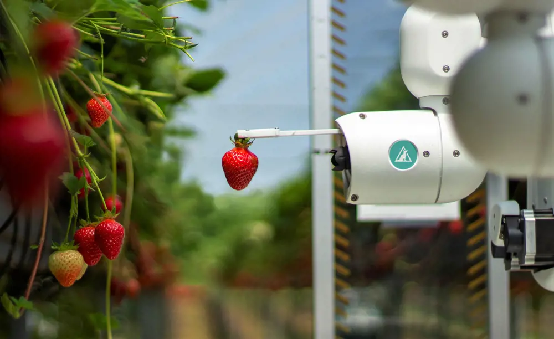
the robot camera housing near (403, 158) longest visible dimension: 132 millimetres
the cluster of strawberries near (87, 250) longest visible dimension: 69 millimetres
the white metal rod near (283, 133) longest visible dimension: 89 millimetres
